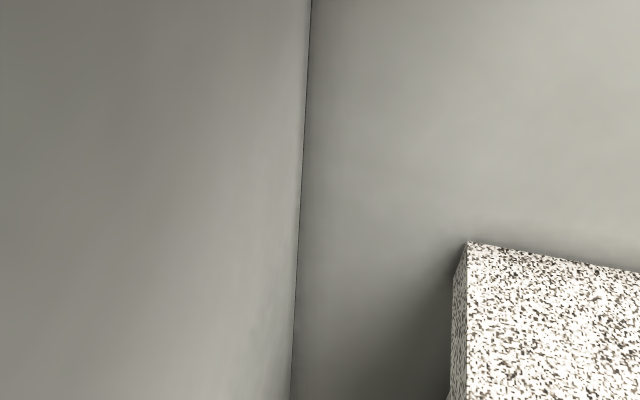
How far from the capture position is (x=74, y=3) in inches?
5.13

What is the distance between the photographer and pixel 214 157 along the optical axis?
26.1cm

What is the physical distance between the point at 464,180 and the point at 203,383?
315 millimetres

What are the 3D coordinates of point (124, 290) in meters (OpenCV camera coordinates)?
(-0.067, 0.031, 0.188)

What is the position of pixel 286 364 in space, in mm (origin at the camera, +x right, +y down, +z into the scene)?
(-46, 226, 753)

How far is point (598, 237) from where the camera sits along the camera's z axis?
537mm

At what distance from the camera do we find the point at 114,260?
17.6cm

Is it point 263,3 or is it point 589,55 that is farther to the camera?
point 589,55

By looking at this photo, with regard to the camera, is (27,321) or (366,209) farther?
(366,209)

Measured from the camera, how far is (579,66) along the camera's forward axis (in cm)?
42.5

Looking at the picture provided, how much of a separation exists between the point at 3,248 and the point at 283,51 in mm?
274

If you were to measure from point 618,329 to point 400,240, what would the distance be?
0.221 m

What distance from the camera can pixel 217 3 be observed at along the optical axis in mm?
226

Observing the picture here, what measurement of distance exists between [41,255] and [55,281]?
0.011 m

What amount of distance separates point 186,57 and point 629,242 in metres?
0.490

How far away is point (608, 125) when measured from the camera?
1.490 feet

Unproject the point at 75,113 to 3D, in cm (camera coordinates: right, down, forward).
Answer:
(-6.2, -2.2, 13.9)

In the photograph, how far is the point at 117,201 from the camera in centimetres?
17.1

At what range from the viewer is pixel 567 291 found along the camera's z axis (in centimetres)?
53.3

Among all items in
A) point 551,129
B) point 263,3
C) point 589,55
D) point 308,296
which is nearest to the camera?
point 263,3

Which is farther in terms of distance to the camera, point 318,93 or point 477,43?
point 318,93

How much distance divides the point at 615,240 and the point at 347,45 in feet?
1.065

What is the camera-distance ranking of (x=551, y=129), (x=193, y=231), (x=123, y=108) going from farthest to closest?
(x=551, y=129)
(x=193, y=231)
(x=123, y=108)
